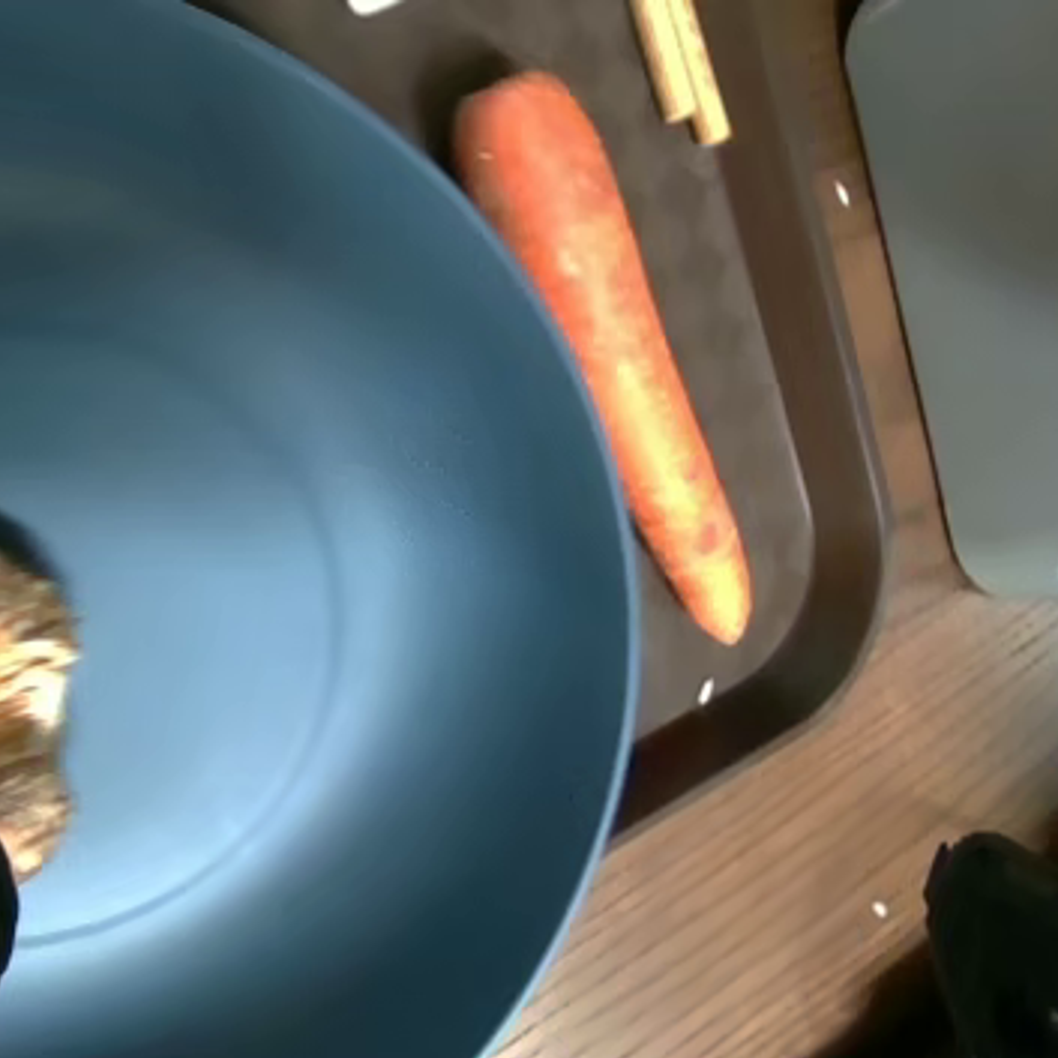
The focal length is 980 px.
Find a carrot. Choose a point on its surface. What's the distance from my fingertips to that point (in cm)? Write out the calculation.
Where the fingertips would meet: pixel (471, 885), depth ≈ 9.5 cm
Carrot: pixel (537, 175), depth ≈ 18.7 cm
Ahead = object depth - fingertip depth = 18.7 - 9.5 = 9.2 cm
Right of the fingertips ≈ 1.2 cm
Down from the fingertips ≈ -10.4 cm
Straight-line distance = √(ahead² + right² + down²) = √(9.2² + 1.2² + (-10.4)²) = 13.9 cm
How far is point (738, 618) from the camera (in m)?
0.234
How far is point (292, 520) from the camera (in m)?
0.195
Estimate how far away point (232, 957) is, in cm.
19.0
